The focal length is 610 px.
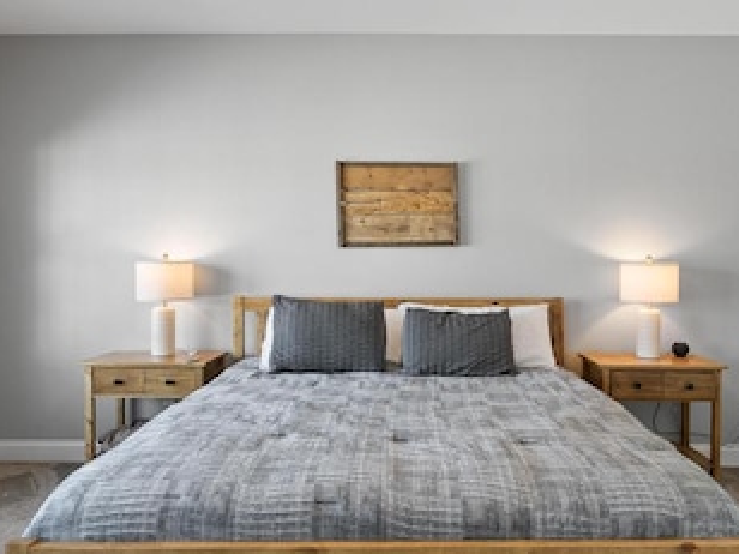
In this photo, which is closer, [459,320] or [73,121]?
[459,320]

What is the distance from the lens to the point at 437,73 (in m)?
3.67

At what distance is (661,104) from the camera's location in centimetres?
359

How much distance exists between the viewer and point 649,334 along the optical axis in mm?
3344

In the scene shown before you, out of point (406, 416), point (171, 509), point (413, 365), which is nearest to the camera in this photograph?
point (171, 509)

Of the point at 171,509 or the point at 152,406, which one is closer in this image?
the point at 171,509

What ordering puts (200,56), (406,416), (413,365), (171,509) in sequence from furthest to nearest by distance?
(200,56)
(413,365)
(406,416)
(171,509)

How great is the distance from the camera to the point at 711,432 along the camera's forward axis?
3294 mm

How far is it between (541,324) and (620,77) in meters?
1.61

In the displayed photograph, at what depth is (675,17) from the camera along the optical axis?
10.8ft

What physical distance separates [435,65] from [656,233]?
5.53 ft

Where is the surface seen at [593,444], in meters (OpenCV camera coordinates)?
(0.71, 0.53, 1.90)

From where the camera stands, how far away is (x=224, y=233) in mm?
3790

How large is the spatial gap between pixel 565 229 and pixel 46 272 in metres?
3.16

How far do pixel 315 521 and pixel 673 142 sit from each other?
10.4ft

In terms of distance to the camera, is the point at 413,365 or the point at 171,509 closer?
the point at 171,509

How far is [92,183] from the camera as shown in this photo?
3.83 metres

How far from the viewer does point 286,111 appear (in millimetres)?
3740

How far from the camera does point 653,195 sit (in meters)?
3.60

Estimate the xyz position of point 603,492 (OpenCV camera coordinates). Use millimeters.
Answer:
(617, 563, 1575)

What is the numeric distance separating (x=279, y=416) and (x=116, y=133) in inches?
92.9

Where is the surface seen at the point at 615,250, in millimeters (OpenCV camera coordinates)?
(1509, -165, 3628)

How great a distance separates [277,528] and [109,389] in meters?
2.09
